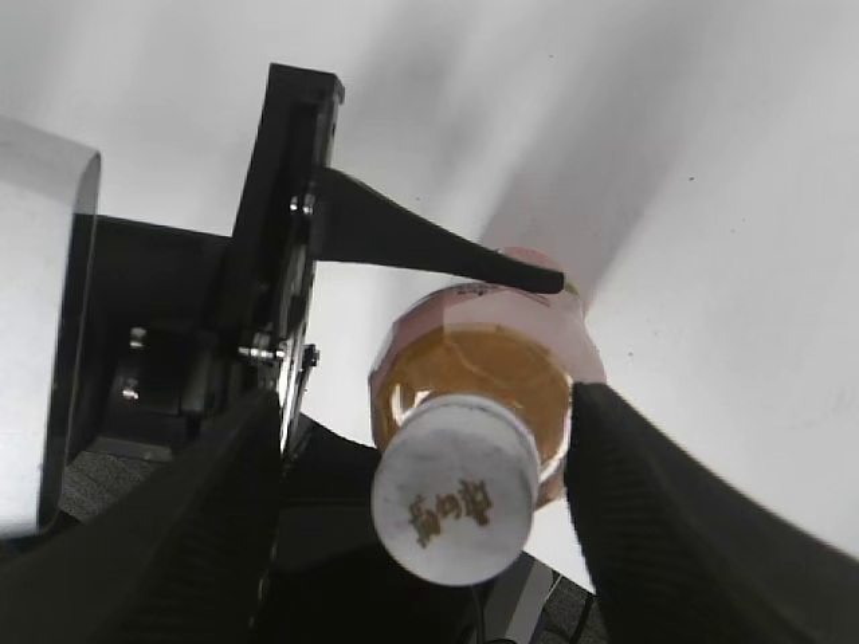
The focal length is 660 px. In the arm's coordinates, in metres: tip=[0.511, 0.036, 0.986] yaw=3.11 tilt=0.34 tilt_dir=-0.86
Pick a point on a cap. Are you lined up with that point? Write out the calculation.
Cap: pixel (458, 490)
Spot straight below the gripper: (426, 435)
Gap right in the image ≈ 0.006 m
Gap up in the image ≈ -0.008 m
Image right, in the arm's axes = (cos(yaw), sin(yaw)) = (cos(3.11), sin(3.11)) = (-1.000, 0.032)
Image up, in the arm's axes = (-sin(yaw), cos(yaw)) = (-0.032, -1.000)
Move = gap right · image right + gap up · image up = 0.006 · (-1.000, 0.032) + (-0.008) · (-0.032, -1.000) = (-0.006, 0.008) m
Goal = tip + move = (0.511, 0.036) + (-0.006, 0.008) = (0.505, 0.044) m
Length of the move = √((-0.006)² + 0.008²) = 0.010 m
Lined up (within 0.02 m)? 0.010 < 0.02, so yes
